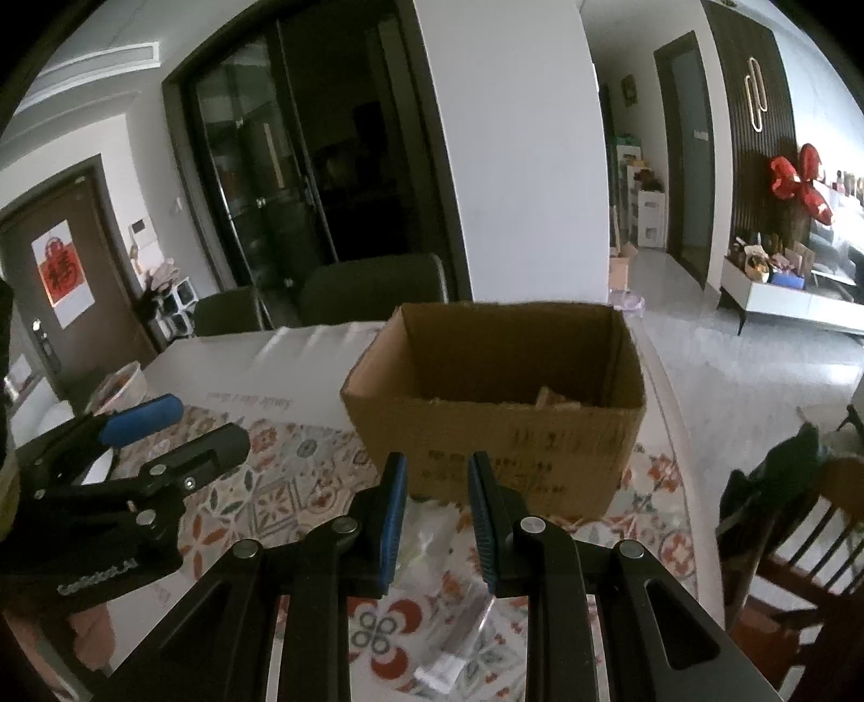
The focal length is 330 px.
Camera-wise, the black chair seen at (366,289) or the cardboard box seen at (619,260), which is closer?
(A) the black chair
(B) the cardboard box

A

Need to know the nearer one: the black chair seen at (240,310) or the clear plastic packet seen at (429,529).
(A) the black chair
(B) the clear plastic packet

B

